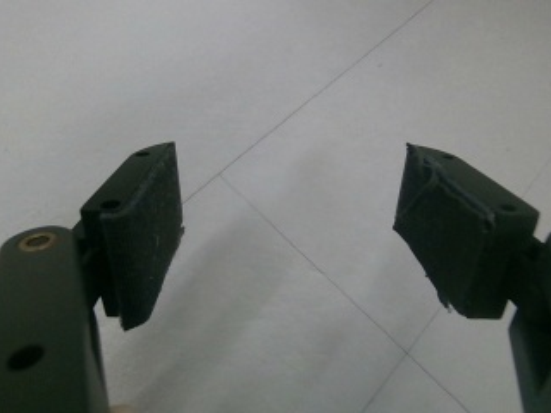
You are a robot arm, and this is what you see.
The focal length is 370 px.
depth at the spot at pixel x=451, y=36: 22 cm
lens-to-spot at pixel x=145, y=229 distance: 8 cm
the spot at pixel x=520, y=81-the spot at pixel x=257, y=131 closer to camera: the spot at pixel x=257, y=131
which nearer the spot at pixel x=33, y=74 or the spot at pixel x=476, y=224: the spot at pixel x=476, y=224
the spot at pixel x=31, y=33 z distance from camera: 18 cm
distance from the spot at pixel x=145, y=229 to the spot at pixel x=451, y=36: 21 cm
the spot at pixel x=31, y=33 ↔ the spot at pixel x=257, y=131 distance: 12 cm
